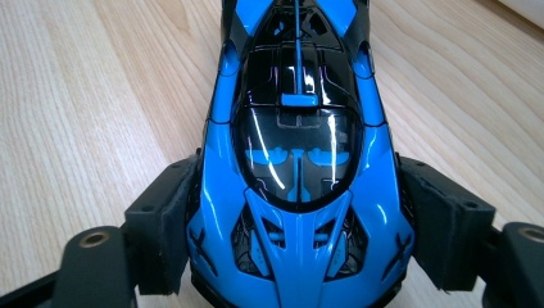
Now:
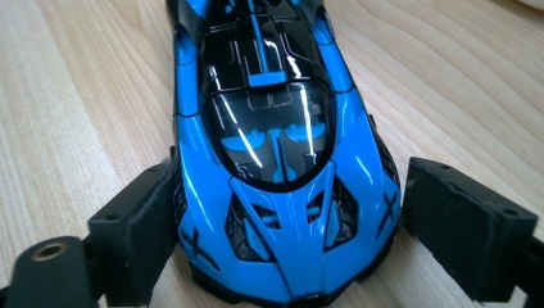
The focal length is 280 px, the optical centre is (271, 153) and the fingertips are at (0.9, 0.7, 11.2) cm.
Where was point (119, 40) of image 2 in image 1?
[170, 43]
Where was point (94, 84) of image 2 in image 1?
[147, 83]
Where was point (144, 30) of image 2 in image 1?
[192, 34]
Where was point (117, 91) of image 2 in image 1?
[168, 91]
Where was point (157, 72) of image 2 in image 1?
[204, 75]
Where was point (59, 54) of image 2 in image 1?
[115, 54]
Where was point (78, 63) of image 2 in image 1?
[132, 63]
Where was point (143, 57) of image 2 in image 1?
[191, 60]
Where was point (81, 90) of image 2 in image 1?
[136, 88]
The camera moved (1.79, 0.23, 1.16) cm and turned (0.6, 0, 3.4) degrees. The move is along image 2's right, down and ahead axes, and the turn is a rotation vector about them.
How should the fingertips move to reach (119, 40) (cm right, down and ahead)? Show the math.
In image 1: (170, 43)
Lens distortion: small
Without the rotation = (170, 43) rotated by (-0.6, 0, -3.4) degrees = (164, 53)
Disparity in x = 164 - 119 = 45 px
Pixels from centre = 164 - 271 = -107 px
Depth = (focal length × move right - pixels from centre × move ahead) / disparity = (280 × 1.79 - (-107) × 1.16) / 45 = (501.2 - (-124.12)) / 45 = 625.32 / 45 = 13.9 cm
Right of the camera = (x - centre x) × depth / focal length = (119 - 271) × 13.9 / 280 = -7.5 cm
Down from the camera = (y - centre y) × depth / focal length = (40 - 153) × 13.9 / 280 = -5.6 cm
From the fingertips = (right, down, depth) - fingertips = (-7.5, -5.6, 13.9) - (0.9, 0.7, 11.2) = (-8.4, -6.3, 2.7) cm
Would the fingertips close on that exact spot? no
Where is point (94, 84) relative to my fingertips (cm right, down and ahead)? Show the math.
In image 1: (147, 83)
Lens distortion: small
Without the rotation = (147, 83) rotated by (-0.6, 0, -3.4) degrees = (143, 94)
Disparity in x = 143 - 94 = 49 px
Pixels from centre = 143 - 271 = -128 px
Depth = (focal length × move right - pixels from centre × move ahead) / disparity = (280 × 1.79 - (-128) × 1.16) / 49 = (501.2 - (-148.48)) / 49 = 649.68 / 49 = 13.3 cm
Right of the camera = (x - centre x) × depth / focal length = (94 - 271) × 13.3 / 280 = -8.4 cm
Down from the camera = (y - centre y) × depth / focal length = (84 - 153) × 13.3 / 280 = -3.3 cm
From the fingertips = (right, down, depth) - fingertips = (-8.4, -3.3, 13.3) - (0.9, 0.7, 11.2) = (-9.3, -4.0, 2.1) cm
Would the fingertips close on that exact spot? no
